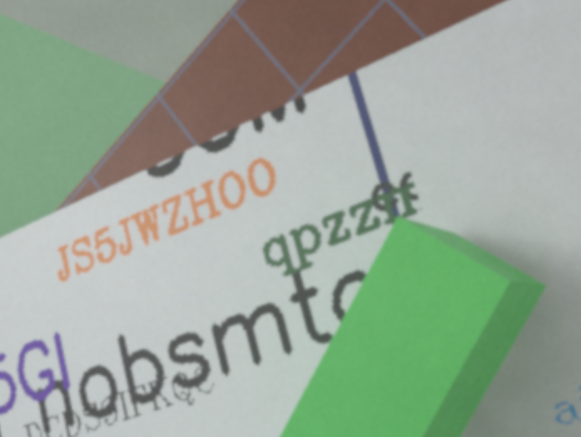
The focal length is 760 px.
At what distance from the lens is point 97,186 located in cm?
30.7

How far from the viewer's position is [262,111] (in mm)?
273

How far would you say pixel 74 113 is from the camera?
1.378 meters

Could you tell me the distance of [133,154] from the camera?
0.984 ft

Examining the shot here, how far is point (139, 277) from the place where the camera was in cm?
29.1

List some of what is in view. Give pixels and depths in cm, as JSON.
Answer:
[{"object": "block", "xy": [392, 395], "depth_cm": 18.7}]

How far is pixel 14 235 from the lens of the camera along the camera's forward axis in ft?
1.067

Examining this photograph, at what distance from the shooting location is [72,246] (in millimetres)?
309

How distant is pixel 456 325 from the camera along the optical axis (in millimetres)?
181
